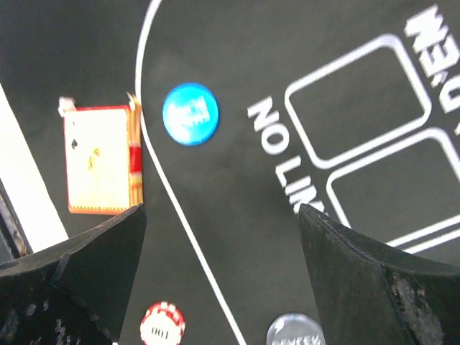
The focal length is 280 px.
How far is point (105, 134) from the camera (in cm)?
24.1
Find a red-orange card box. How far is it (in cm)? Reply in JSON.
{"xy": [101, 160], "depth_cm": 24.4}
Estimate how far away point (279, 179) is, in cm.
23.6
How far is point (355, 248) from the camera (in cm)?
8.6
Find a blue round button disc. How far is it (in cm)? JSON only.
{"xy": [190, 114], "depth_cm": 24.2}
